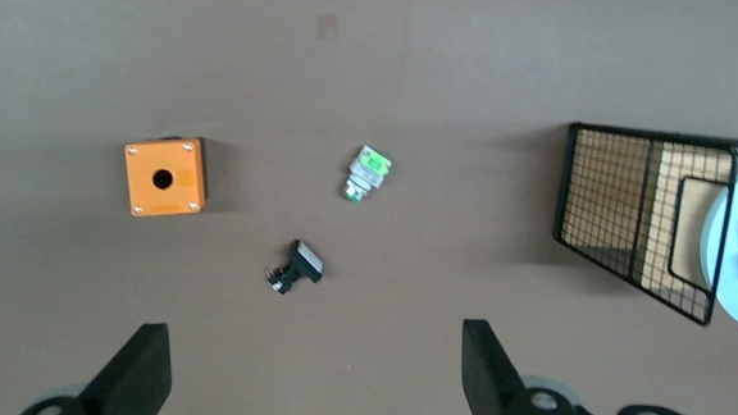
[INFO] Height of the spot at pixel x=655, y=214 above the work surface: 16.1 cm
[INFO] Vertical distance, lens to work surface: 60.1 cm
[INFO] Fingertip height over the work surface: 44.5 cm
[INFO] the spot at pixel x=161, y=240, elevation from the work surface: 0.0 cm
